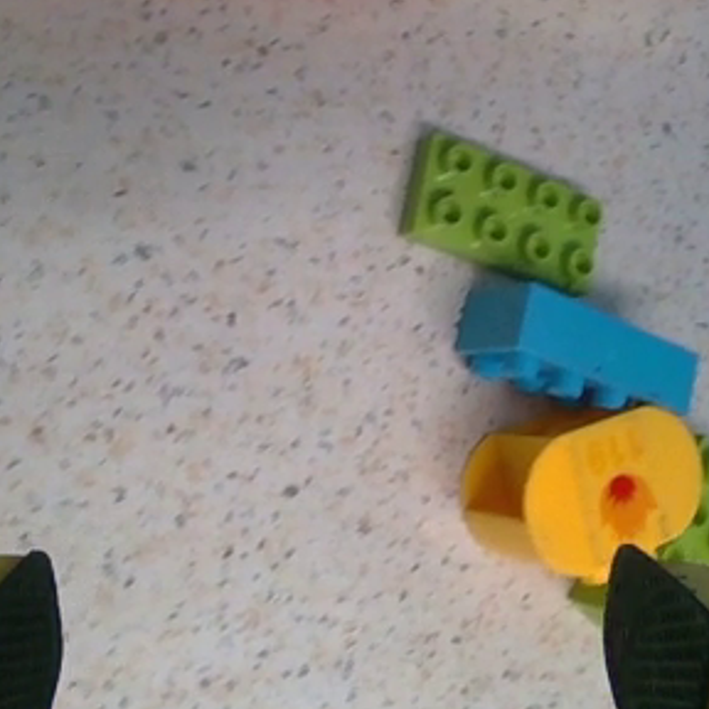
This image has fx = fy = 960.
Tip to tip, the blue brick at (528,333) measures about 2.8 in.
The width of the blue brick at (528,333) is 1.0 in.
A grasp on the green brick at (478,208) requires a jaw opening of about 1.2 in.
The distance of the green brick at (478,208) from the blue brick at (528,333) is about 1.7 in.
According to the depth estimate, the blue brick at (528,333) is 10.1 in from the camera.
